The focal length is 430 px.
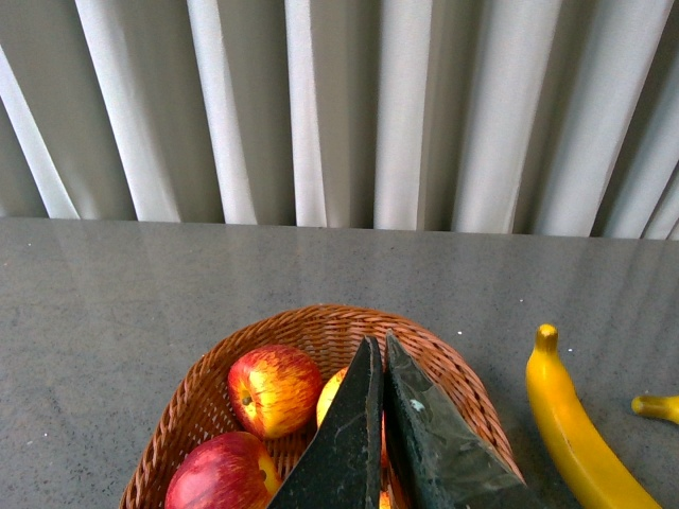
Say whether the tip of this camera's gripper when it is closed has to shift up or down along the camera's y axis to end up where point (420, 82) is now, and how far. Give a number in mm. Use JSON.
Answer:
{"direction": "up", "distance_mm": 252}

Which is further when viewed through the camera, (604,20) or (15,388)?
(604,20)

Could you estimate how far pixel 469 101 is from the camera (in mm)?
593

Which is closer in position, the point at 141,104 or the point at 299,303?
the point at 299,303

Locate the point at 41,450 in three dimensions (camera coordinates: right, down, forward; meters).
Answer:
(-0.249, 0.159, 0.352)

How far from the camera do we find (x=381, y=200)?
66.5 cm

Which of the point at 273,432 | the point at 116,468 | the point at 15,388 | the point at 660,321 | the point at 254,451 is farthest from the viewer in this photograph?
the point at 660,321

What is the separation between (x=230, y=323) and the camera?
1.604 feet

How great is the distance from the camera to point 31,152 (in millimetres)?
660

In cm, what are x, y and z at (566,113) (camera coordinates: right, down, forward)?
(32.0, -20.7, 59.1)

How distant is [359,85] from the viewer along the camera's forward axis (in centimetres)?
59.0

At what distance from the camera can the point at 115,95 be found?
0.59 metres

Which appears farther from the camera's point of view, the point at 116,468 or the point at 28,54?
the point at 28,54

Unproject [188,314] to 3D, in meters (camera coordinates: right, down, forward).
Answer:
(-0.179, 0.064, 0.504)

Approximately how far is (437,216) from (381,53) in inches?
10.46

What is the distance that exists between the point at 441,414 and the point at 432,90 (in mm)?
555

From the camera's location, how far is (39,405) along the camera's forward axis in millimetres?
392

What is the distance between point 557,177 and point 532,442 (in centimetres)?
43.0

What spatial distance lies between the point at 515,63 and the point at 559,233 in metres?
0.28

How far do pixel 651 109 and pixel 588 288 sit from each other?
26.6 cm

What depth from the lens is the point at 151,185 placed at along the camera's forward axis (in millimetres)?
677

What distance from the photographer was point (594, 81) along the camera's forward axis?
1.792 ft

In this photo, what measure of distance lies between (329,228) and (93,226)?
0.40 metres

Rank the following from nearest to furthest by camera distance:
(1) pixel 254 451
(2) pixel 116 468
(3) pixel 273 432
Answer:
(1) pixel 254 451 < (3) pixel 273 432 < (2) pixel 116 468

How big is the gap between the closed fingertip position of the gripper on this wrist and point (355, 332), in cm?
29.1

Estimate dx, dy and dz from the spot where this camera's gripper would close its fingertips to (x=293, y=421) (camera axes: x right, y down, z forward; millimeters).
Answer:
(-42, 95, 203)

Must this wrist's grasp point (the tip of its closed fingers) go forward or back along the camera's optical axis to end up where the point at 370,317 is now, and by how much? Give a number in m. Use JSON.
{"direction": "forward", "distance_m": 0.279}
